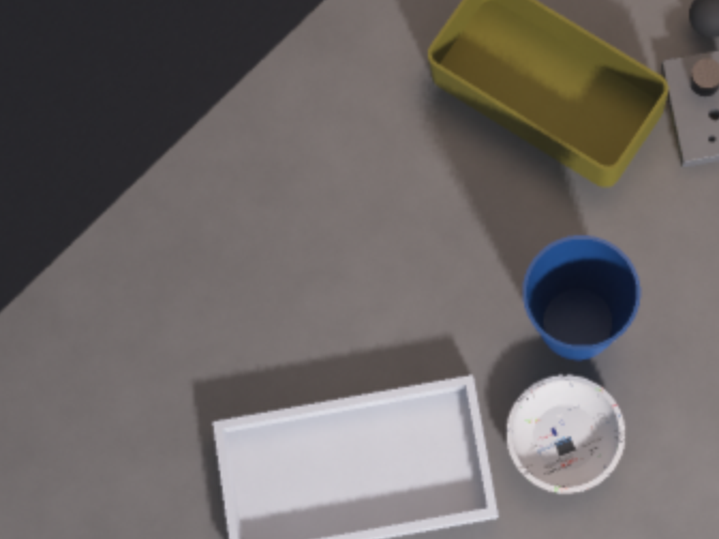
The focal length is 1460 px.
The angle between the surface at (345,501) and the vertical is 90 deg.
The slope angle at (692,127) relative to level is 0 deg.
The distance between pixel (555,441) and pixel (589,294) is 13 cm.
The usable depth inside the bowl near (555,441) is 2 cm.
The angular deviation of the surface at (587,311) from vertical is 90 deg.
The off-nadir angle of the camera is 16 deg.
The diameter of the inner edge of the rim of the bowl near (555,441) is 9 cm.
